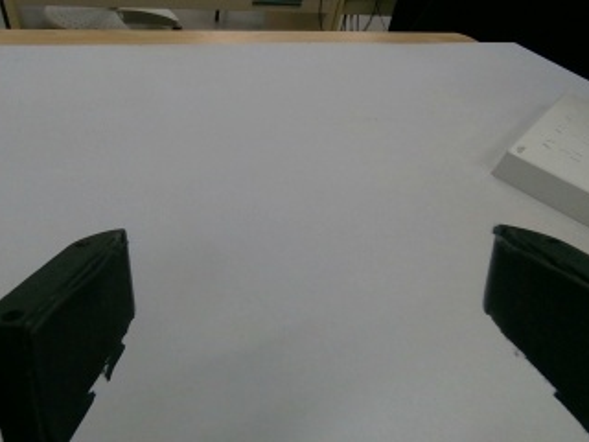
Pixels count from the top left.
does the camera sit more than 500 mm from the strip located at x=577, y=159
no
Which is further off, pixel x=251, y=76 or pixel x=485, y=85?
pixel x=485, y=85
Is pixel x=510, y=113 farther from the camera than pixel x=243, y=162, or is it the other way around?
pixel x=510, y=113
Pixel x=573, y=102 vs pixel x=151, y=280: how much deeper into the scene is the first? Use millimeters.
245 mm
